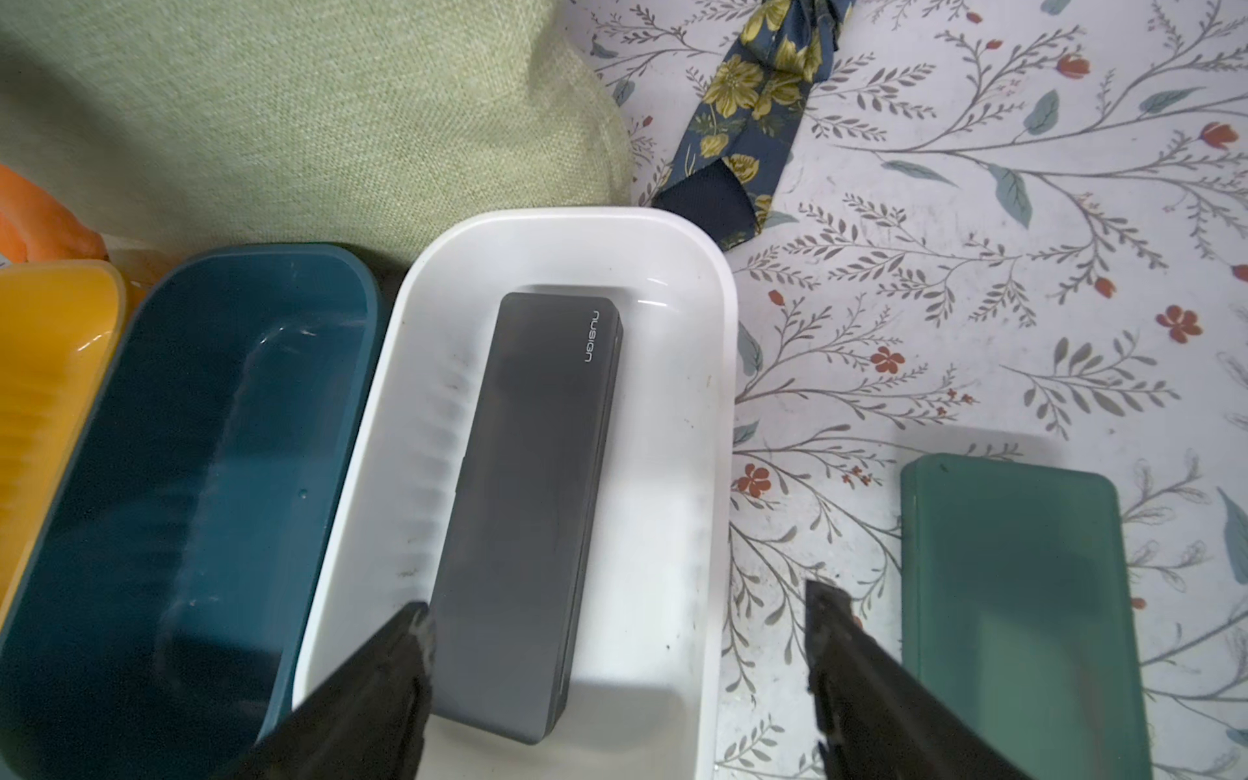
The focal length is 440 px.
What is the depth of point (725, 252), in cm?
26.1
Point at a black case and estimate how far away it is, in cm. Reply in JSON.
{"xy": [509, 583], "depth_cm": 20.6}
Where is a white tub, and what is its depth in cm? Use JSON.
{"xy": [634, 727], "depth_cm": 20.1}
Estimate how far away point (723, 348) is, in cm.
17.6
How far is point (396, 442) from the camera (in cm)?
21.4
